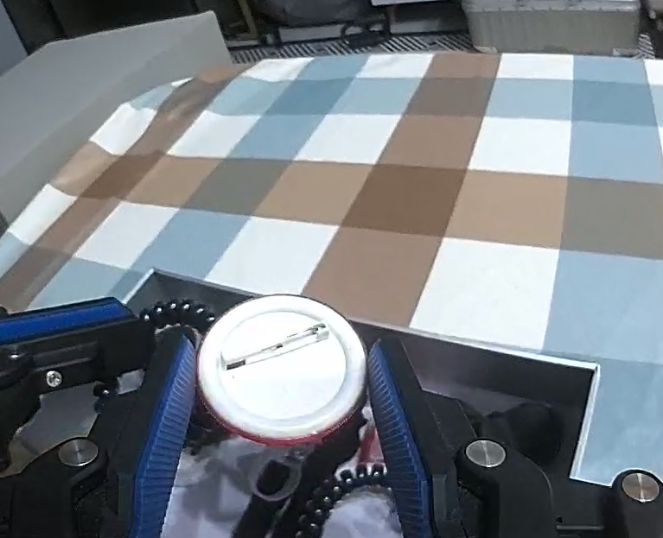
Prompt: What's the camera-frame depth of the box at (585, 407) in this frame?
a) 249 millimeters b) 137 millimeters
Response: b

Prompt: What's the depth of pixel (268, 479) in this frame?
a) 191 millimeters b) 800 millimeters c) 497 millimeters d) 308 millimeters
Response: a

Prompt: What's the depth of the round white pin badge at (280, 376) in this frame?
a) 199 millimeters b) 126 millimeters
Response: b

